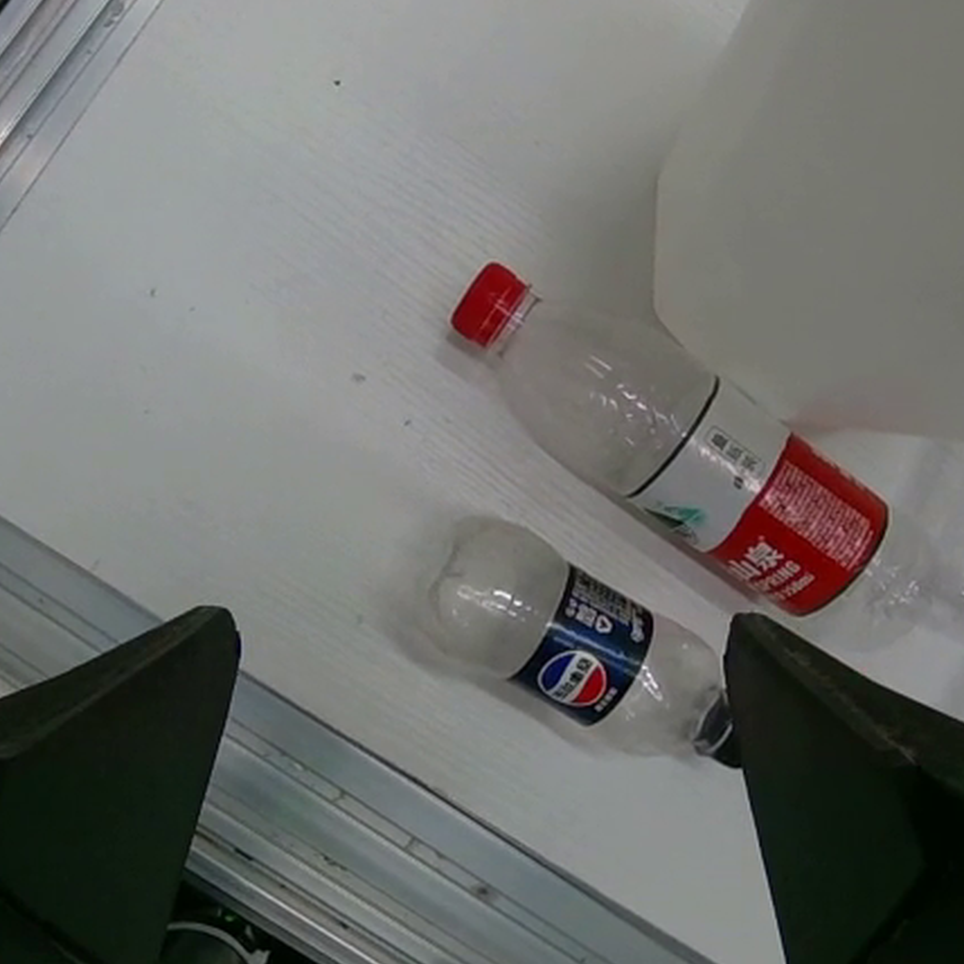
Is the bin seen at (929,208) positioned to the left of the end effector? Return a boolean. Answer: False
To land on the bin seen at (929,208), should the dark-labelled bottle seen at (582,654) move up or down on screen? Answer: Up
From the camera's view, does the gripper sit left or right of the dark-labelled bottle seen at (582,654)? Answer: Left
